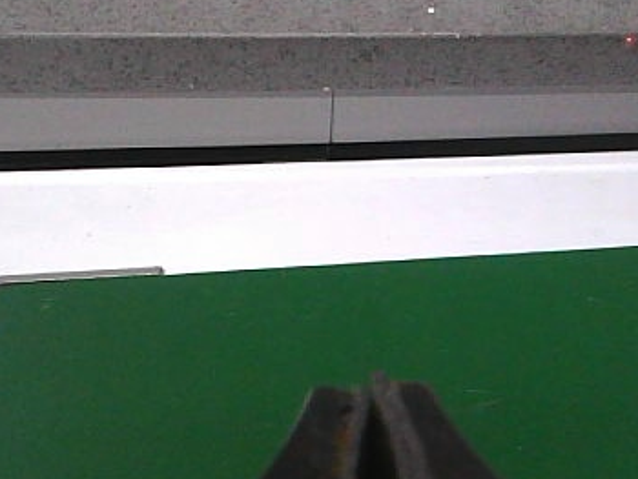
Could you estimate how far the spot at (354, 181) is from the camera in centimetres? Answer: The camera is 59.1 cm from the spot at (354, 181).
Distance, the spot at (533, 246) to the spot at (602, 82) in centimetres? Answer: That's roughly 12.6 cm.
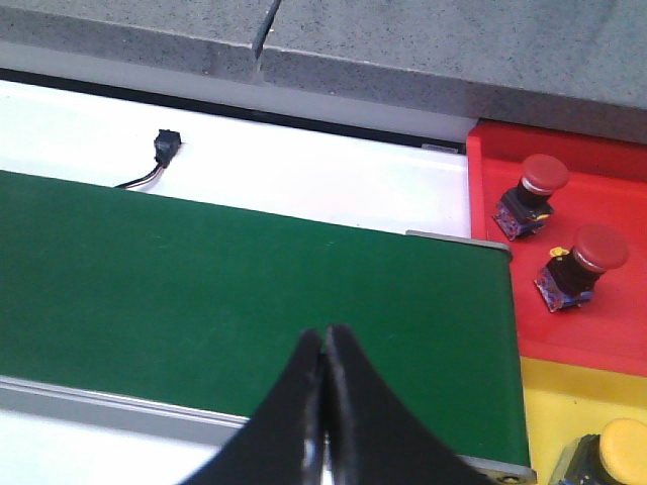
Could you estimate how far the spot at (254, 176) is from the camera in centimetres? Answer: The camera is 48.6 cm from the spot at (254, 176).
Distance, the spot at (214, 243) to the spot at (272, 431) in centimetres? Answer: That's roughly 28.7 cm.
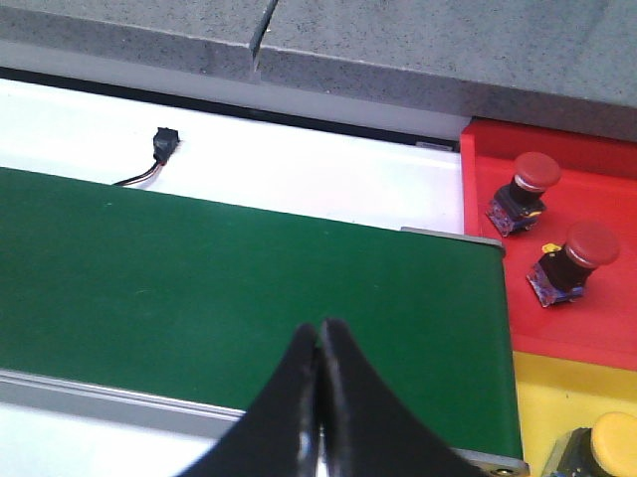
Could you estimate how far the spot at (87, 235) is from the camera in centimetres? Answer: The camera is 34.5 cm from the spot at (87, 235).
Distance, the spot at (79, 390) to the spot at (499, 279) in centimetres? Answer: That's roughly 28.0 cm.
